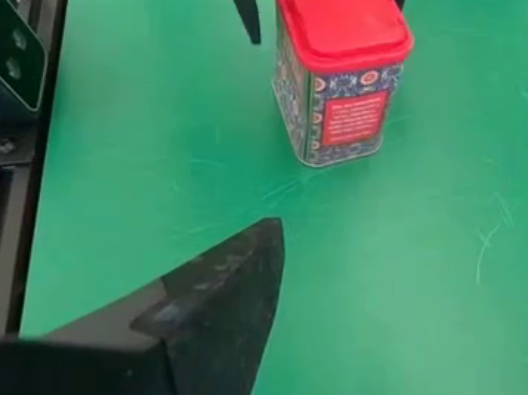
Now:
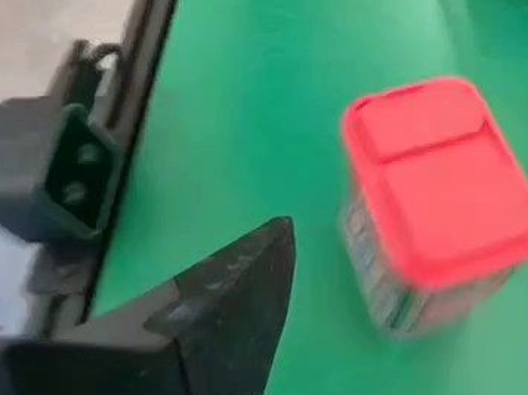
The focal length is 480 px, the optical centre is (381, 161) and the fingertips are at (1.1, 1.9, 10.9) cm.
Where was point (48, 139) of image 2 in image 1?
out of view
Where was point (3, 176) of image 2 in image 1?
out of view
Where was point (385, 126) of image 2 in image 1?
out of view
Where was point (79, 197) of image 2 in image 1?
[16, 73]
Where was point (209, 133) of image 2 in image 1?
[126, 36]
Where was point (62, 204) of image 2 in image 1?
[3, 76]
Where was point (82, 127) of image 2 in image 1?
[9, 14]
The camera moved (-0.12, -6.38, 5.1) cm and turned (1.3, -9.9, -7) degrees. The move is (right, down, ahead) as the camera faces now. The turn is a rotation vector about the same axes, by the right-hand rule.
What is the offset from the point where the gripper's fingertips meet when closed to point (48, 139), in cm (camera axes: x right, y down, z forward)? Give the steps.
Same point in image 1: out of view, so can't triangulate
Estimated depth ≈ 16.8 cm
Right of the camera = (x − centre x) × depth ÷ focal length = (48 − 381) × 16.8 ÷ 480 = -11.7 cm
Down from the camera = (y − centre y) × depth ÷ focal length = (139 − 161) × 16.8 ÷ 480 = -0.8 cm
From the fingertips = (right, down, depth) − fingertips = (-11.7, -0.8, 16.8) − (1.1, 1.9, 10.9) = (-12.8, -2.7, 5.9) cm
Would closing now pinch that exact spot? no
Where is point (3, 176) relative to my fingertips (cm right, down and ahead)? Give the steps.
Same point in image 1: out of view, so can't triangulate
Estimated depth ≈ 15.9 cm
Right of the camera ≈ -12.7 cm
Down from the camera ≈ 0.5 cm
From the fingertips = (right, down, depth) − fingertips = (-12.7, 0.5, 15.9) − (1.1, 1.9, 10.9) = (-13.8, -1.4, 5.0) cm
Would closing now pinch that exact spot? no
